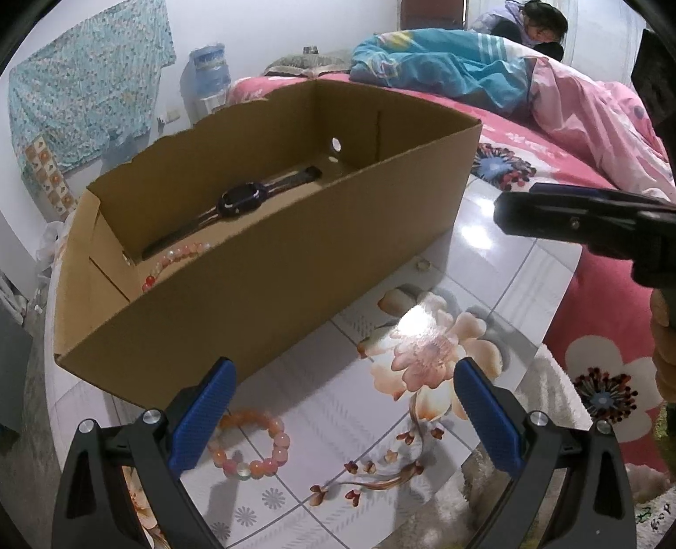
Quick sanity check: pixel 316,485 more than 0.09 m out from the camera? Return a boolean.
True
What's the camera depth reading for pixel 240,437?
0.146 m.
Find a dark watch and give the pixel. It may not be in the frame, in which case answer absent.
238,198
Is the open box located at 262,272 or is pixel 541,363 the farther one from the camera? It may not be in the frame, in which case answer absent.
Pixel 541,363.
